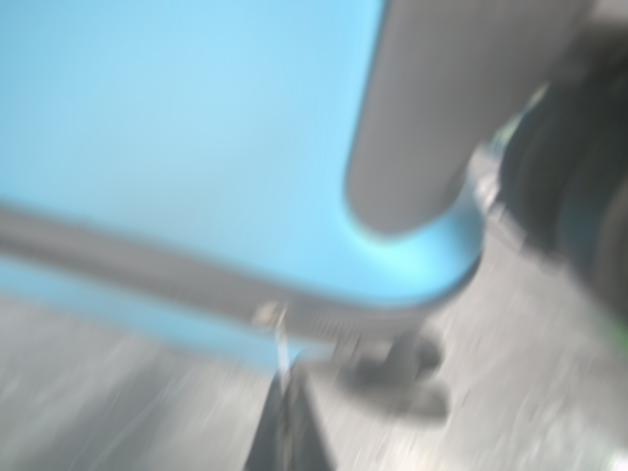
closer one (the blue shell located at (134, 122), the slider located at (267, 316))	the blue shell
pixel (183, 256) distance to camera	0.09 m
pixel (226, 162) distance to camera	0.06 m
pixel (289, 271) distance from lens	0.09 m
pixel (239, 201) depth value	0.07 m
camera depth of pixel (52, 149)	0.07 m
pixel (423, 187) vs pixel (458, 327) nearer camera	pixel (423, 187)
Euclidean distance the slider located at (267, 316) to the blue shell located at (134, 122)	0.08 m
